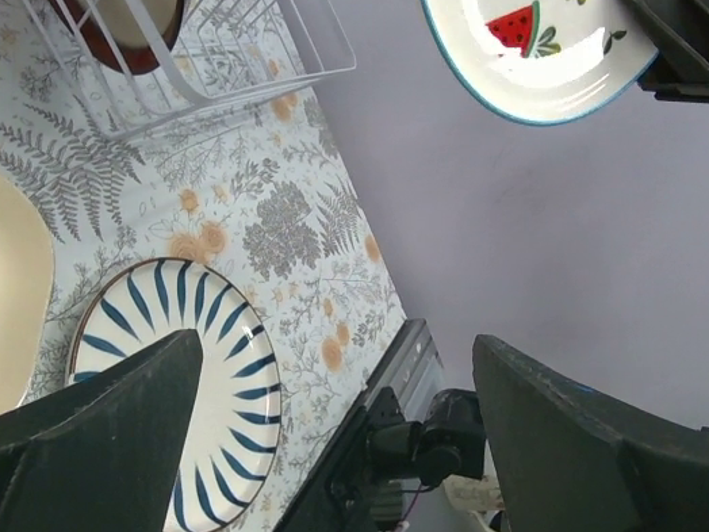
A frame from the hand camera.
Prompt: Tell me the distance from the viewpoint to pixel x=287, y=428.
[A] 31 centimeters
[B] 129 centimeters
[C] 50 centimeters
[D] 80 centimeters
Response: [C]

Prompt: What's the distance from my viewpoint to pixel x=379, y=301?
[A] 160 centimeters
[B] 75 centimeters
[C] 35 centimeters
Response: [B]

Prompt: What's the distance between pixel x=376, y=521 and pixel x=468, y=29?
[A] 29 centimeters
[B] 52 centimeters
Response: [B]

Prompt: Could you tell me how far apart pixel x=287, y=428 and pixel x=372, y=294 really are?
[A] 16 centimeters
[B] 28 centimeters
Response: [B]

Prompt: Judging from the image, how far is pixel x=379, y=301 from pixel x=317, y=29?
[A] 128 centimeters
[B] 22 centimeters
[C] 71 centimeters
[D] 39 centimeters
Response: [D]

Prompt: depth of pixel x=383, y=374
[A] 145 centimeters
[B] 69 centimeters
Response: [B]

Prompt: Checking: how far is pixel x=468, y=29 from my camera right now?
[A] 12 centimeters
[B] 25 centimeters
Response: [B]

